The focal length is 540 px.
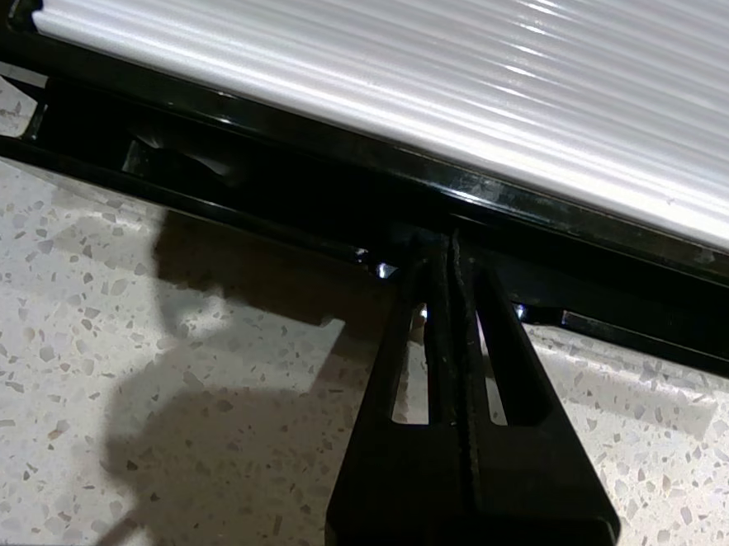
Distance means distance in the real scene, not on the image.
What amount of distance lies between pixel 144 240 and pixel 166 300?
0.020 m

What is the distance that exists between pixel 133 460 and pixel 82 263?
0.061 meters

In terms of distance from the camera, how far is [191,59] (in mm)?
107

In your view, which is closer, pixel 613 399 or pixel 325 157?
pixel 325 157

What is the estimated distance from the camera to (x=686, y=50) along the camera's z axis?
0.353 ft

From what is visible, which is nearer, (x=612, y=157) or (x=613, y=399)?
(x=612, y=157)

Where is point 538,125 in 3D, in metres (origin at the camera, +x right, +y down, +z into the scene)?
(0.035, -0.030, 0.107)

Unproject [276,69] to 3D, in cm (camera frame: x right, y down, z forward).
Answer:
(-1.7, -4.0, 10.7)

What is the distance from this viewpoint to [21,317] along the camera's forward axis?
166 mm

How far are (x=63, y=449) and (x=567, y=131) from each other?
0.162 metres

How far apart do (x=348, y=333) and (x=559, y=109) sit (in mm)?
92

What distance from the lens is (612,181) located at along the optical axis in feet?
0.352

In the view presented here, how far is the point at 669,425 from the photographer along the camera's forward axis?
16.9cm

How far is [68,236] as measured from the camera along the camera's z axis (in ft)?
0.556

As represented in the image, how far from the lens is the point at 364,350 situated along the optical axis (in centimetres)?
16.8

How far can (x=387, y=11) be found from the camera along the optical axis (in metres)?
0.106

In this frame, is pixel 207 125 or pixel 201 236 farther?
pixel 201 236

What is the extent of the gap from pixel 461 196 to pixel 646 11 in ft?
0.179

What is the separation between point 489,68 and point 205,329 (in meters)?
0.111

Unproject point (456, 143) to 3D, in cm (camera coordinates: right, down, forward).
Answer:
(1.9, -2.6, 10.7)

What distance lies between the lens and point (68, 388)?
16.4cm
